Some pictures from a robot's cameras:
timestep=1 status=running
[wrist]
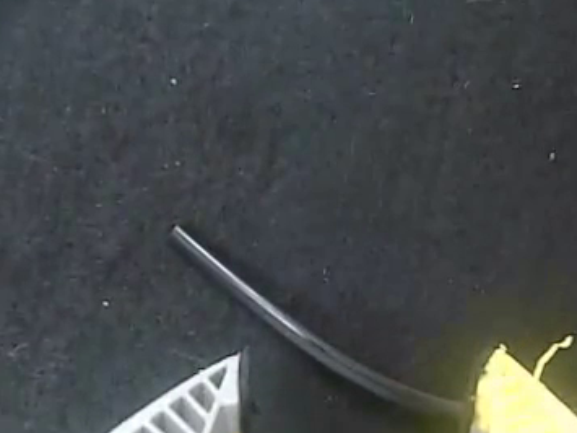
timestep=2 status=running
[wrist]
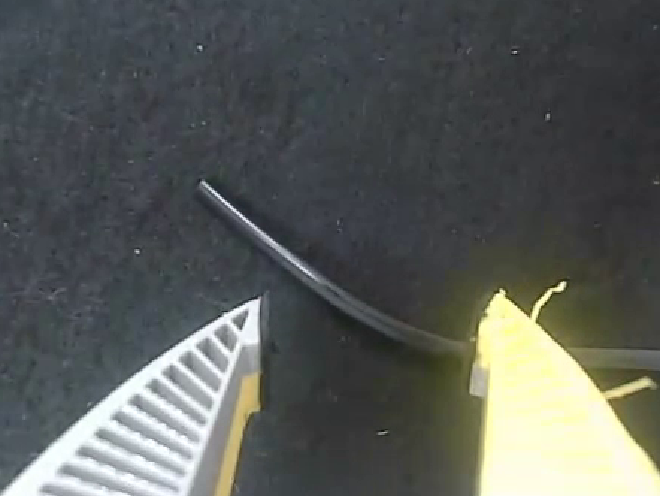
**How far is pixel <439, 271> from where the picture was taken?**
6.3 inches

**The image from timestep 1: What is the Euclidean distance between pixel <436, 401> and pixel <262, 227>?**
2.1 inches

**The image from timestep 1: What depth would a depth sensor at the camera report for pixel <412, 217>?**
6.4 inches

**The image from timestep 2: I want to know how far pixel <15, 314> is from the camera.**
6.0 inches

